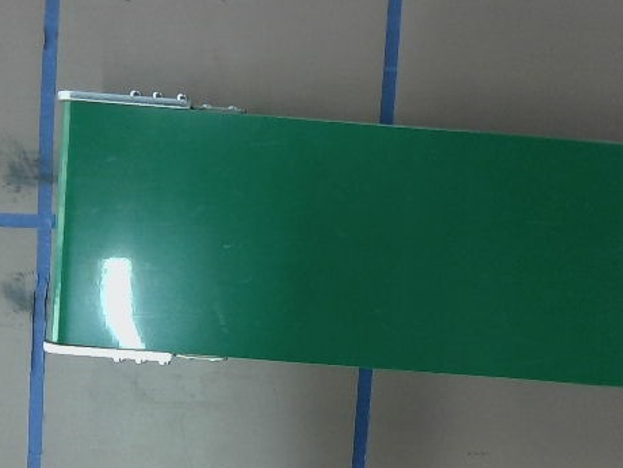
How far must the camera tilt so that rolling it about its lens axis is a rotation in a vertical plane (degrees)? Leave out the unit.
85
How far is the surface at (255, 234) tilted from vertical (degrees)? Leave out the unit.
89
